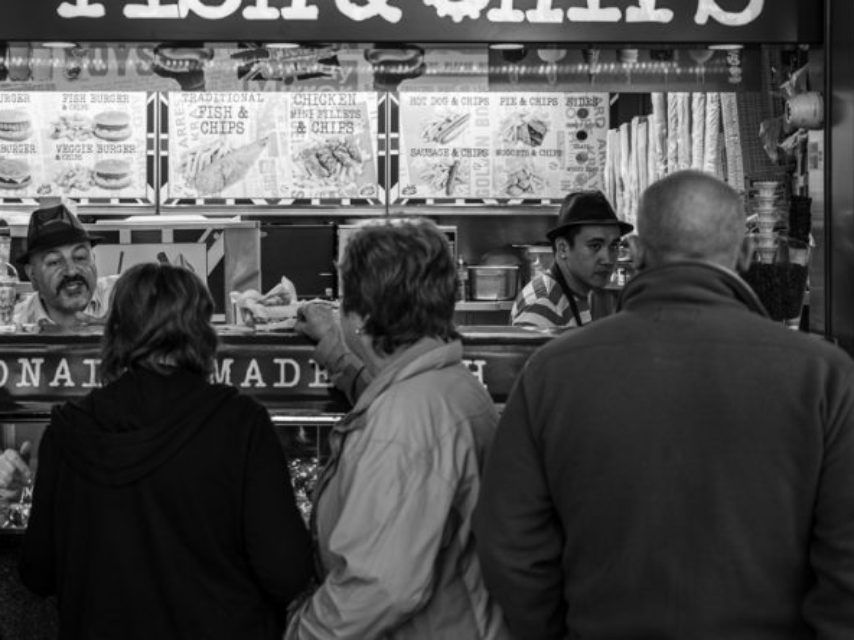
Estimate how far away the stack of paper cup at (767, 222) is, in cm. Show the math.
Edge pixels: (766, 181), (768, 263)
Physical span ≈ 33.5 cm
Apparent span = √((768 − 766)² + (263 − 181)²) = 82 px
Focal length ≈ 1100 px
Distance from the camera = focal length × physical span ÷ apparent span = 1100 × 33.5 ÷ 82 = 449.4 cm
